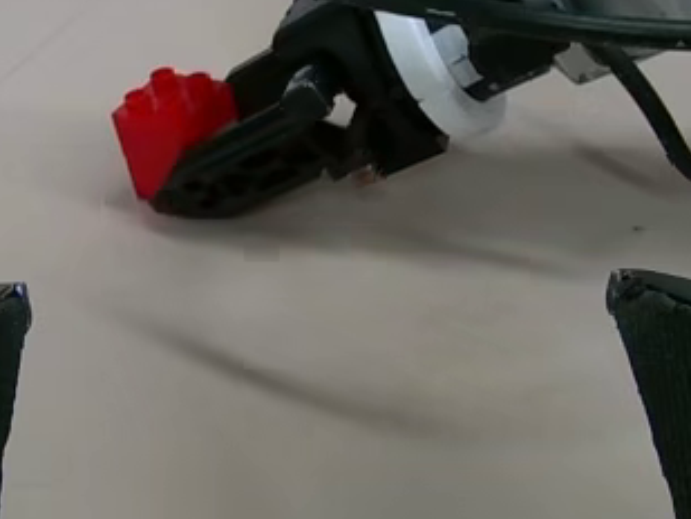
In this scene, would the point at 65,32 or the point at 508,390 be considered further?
the point at 65,32

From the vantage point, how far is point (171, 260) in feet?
0.98

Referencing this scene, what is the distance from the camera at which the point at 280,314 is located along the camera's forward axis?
10.81 inches

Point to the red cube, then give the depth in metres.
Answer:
[164, 130], 0.284 metres

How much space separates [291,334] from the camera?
26.8 cm

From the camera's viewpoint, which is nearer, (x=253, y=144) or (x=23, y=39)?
(x=253, y=144)

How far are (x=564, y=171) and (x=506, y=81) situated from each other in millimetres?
61

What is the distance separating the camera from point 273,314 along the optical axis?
0.28 m

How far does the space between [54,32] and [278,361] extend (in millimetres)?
280

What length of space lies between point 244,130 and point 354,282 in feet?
0.19

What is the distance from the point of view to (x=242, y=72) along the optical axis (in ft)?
0.95

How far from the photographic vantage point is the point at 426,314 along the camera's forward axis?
0.27 metres

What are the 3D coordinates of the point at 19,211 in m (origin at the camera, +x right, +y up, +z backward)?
(-0.126, 0.019, -0.332)

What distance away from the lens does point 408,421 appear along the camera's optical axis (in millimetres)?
238

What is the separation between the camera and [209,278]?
0.951 ft

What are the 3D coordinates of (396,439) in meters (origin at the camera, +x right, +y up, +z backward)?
(0.013, -0.047, -0.234)

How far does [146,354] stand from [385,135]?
0.326ft
